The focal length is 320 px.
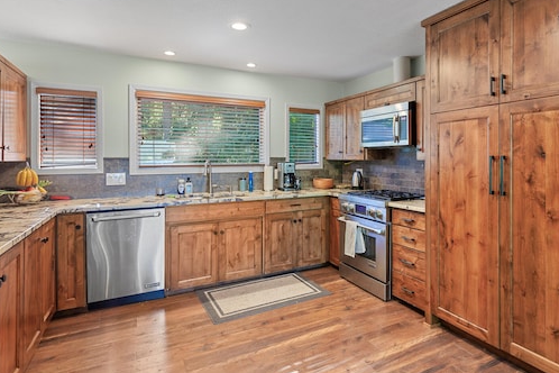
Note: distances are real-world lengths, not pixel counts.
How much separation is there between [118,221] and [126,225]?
0.23ft

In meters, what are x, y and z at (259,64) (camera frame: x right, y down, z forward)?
(-0.22, -1.46, 3.84)

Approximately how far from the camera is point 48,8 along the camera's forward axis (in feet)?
8.25

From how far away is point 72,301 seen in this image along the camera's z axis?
3.01 meters

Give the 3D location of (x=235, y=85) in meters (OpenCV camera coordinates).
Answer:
(-0.55, -1.28, 4.12)

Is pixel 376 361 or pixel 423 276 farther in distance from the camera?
pixel 423 276

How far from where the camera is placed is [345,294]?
3249mm

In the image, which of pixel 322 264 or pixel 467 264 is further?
pixel 322 264

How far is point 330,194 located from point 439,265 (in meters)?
1.66

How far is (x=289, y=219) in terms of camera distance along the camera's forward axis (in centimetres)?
383

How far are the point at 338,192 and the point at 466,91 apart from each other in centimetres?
203

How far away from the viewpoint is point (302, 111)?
14.9 ft

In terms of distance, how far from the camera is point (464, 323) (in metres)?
2.30

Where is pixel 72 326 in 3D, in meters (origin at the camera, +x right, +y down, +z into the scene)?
(-1.65, 1.12, 2.86)

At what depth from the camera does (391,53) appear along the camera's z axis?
11.0 feet

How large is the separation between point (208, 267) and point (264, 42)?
2.35m

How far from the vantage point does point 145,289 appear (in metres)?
3.26

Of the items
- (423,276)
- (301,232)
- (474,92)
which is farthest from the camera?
(301,232)

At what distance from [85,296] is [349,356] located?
231 centimetres

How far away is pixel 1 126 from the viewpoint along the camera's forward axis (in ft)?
8.93

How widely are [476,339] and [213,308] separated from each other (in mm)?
2167

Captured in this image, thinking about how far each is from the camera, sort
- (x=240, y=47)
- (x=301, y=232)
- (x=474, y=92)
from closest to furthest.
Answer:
(x=474, y=92)
(x=240, y=47)
(x=301, y=232)

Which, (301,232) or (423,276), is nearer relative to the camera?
(423,276)
